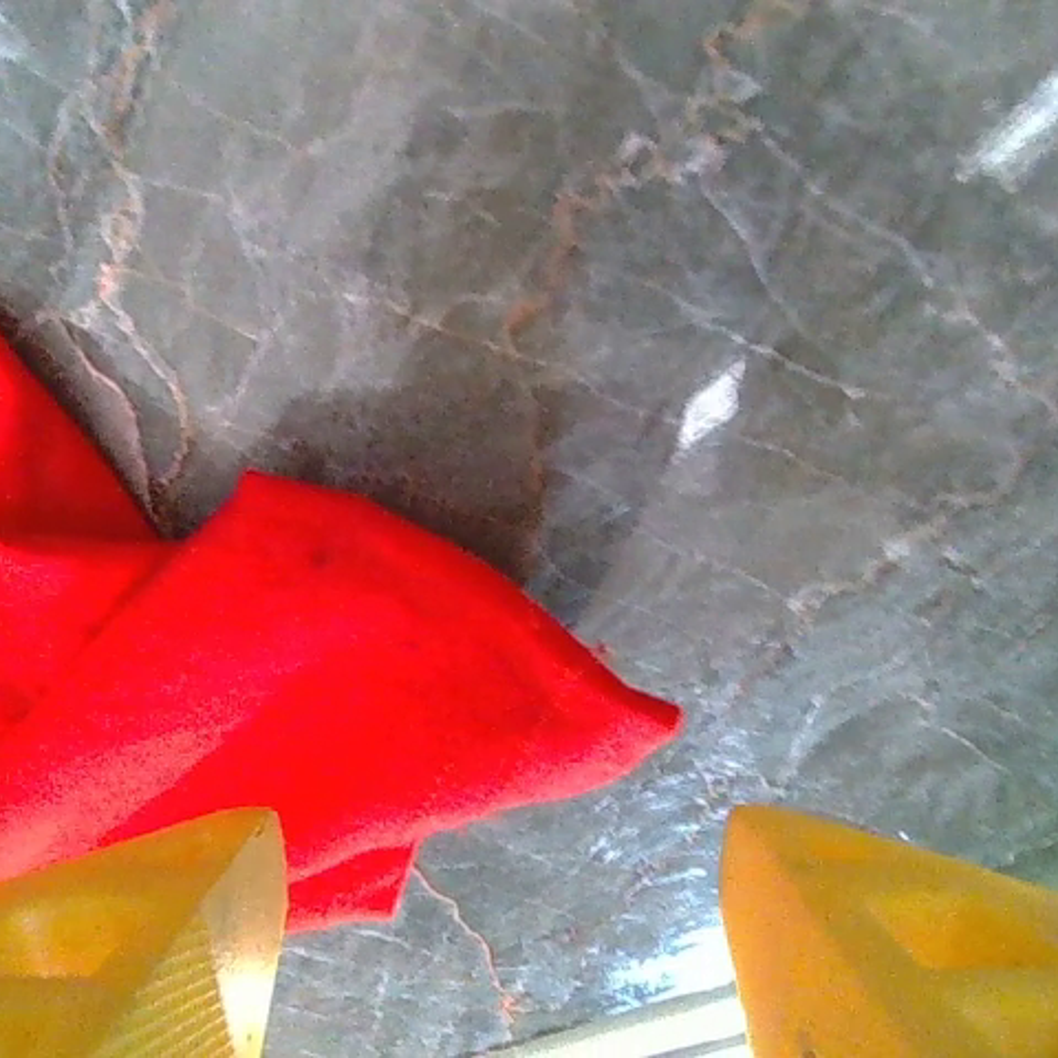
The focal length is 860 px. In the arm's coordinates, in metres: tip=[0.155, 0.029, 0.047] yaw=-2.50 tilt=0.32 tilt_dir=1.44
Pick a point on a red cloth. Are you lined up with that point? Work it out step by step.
Red cloth: pixel (31, 682)
Where the gripper would land: (515, 792)
Error right in the image ≈ -0.078 m
Error up in the image ≈ -0.016 m (measured in the arm's xy plane; from this camera angle, the point appears above the landing spot)
Image right, in the arm's axes = (cos(yaw), sin(yaw)) = (cos(-2.50), sin(-2.50)) = (-0.801, -0.598)
Image up, in the arm's axes = (-sin(yaw), cos(yaw)) = (0.598, -0.801)
Move = error right × image right + error up × image up = -0.078 × (-0.801, -0.598) + (-0.016) × (0.598, -0.801) = (0.053, 0.059) m
Target = tip + move = (0.155, 0.029) + (0.053, 0.059) = (0.208, 0.088) m
Length of the move = √(0.053² + 0.059²) = 0.079 m
Lined up (within 0.02 m)? 0.079 ≥ 0.02, so no
